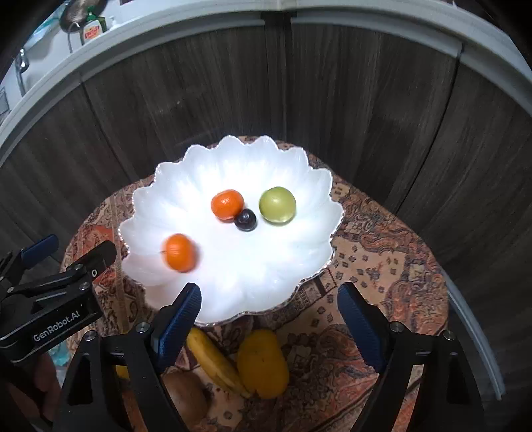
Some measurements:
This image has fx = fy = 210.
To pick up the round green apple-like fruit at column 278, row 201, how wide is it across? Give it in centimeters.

Looks like 4.7 cm.

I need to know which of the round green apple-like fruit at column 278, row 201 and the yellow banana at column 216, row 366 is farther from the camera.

Probably the round green apple-like fruit.

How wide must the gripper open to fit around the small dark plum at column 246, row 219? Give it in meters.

0.028 m wide.

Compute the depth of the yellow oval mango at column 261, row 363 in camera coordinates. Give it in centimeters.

That's 16.4 cm.

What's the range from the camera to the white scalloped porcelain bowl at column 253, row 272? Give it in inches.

Approximately 9.8 in.

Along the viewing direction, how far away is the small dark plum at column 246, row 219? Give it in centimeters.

Estimated at 26.7 cm.

